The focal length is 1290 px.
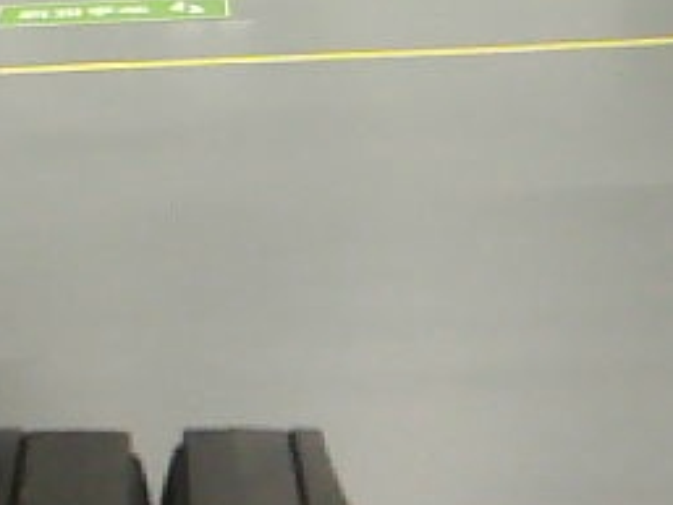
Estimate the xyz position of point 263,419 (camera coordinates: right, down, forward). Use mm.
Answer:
(-105, 239, 1874)

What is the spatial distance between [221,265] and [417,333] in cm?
40.8

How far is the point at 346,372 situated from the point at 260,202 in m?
0.682

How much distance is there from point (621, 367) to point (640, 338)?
9.7 cm

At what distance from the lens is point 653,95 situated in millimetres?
3198

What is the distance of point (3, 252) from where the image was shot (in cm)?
237.0

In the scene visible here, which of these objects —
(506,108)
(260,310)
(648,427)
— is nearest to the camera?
(648,427)

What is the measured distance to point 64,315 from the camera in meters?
2.154

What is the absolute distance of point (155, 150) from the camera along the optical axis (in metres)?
2.872

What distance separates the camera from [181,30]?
3.783m

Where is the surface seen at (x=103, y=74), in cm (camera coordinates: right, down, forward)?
(-62.1, -47.9, 340.6)

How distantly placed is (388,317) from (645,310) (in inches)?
16.13

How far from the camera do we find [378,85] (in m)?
3.283

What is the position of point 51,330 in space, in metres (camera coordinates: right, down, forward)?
(-0.466, 0.132, 2.096)

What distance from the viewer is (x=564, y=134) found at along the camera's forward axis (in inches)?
116.22

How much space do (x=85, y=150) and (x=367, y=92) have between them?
2.496ft

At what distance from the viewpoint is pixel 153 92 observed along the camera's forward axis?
3.256 meters

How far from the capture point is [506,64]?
135.22 inches

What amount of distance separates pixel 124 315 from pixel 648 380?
0.818m

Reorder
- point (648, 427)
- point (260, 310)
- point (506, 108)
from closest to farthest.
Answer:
point (648, 427), point (260, 310), point (506, 108)

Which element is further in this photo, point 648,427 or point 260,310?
point 260,310
